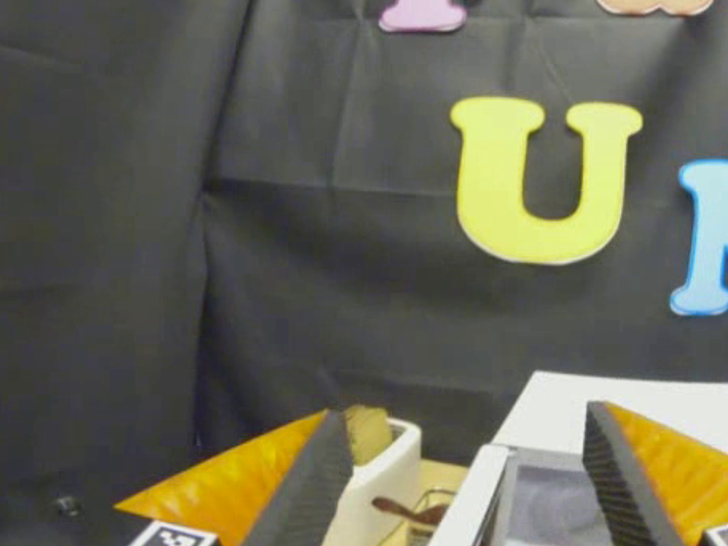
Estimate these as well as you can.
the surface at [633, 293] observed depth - 81.3 centimeters
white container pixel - [384, 481]
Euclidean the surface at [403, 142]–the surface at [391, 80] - 16.0 centimeters
